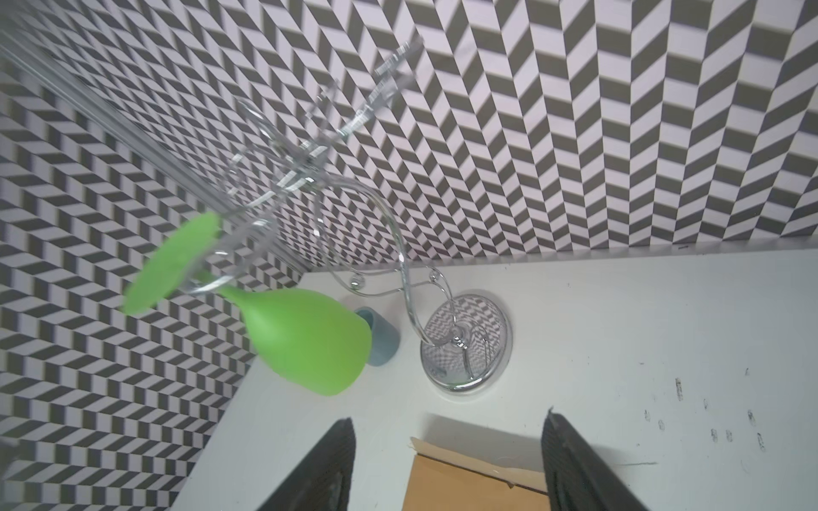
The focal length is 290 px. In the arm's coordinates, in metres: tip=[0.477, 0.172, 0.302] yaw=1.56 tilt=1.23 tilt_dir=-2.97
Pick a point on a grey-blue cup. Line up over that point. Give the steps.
Grey-blue cup: pixel (381, 348)
Spot straight below the gripper: (553, 501)
Offset right in the image ≈ -0.209 m
Offset up in the image ≈ 0.186 m
Image right, in the arm's axes = (cos(yaw), sin(yaw)) = (cos(1.56), sin(1.56)) = (0.011, 1.000)
Image up, in the arm's axes = (-sin(yaw), cos(yaw)) = (-1.000, 0.011)
Move = offset right × image right + offset up × image up = -0.209 × (0.011, 1.000) + 0.186 × (-1.000, 0.011) = (-0.188, -0.207) m
Target = tip + move = (0.477, 0.172) + (-0.188, -0.207) = (0.289, -0.035) m
Distance to move = √((-0.188)² + (-0.207)²) = 0.280 m
Lined up before moving (within 0.02 m)? 0.280 ≥ 0.02, so no
